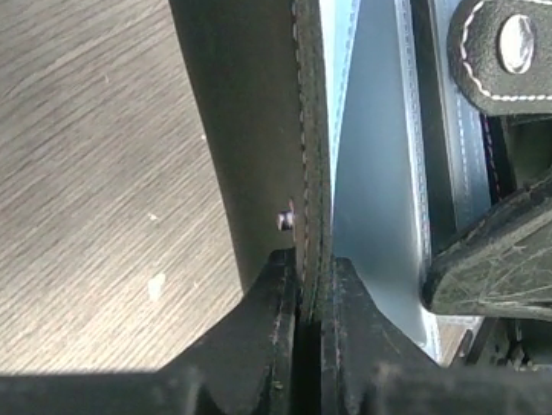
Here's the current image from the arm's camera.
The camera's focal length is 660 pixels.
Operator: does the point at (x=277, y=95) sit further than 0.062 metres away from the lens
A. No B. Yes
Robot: B
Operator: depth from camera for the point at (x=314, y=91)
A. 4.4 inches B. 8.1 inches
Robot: A
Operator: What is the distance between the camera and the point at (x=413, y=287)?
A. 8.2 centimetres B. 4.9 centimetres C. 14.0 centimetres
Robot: C
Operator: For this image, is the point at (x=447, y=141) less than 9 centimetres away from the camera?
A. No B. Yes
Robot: A
